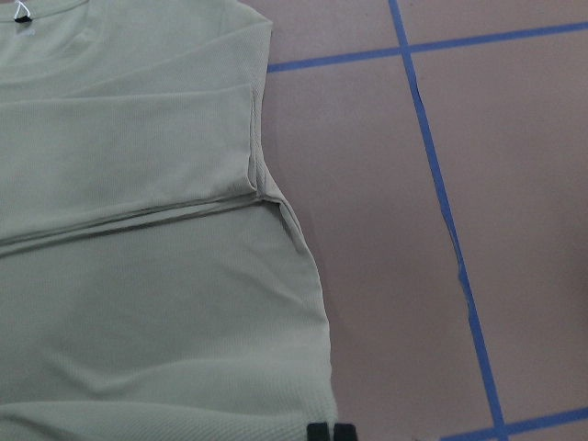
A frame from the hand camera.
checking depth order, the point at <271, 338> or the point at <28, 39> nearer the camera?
the point at <271, 338>
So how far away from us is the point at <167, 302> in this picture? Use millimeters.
404 mm
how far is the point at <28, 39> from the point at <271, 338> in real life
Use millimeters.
419 mm
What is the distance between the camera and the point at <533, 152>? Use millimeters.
451 mm
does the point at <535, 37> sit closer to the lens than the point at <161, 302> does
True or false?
false
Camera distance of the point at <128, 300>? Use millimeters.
403 mm
